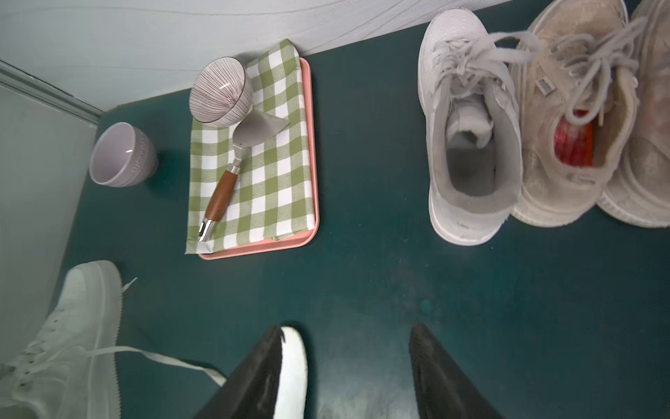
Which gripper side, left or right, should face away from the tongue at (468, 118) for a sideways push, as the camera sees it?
Left.
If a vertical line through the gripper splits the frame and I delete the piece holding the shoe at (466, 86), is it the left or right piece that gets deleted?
Right.
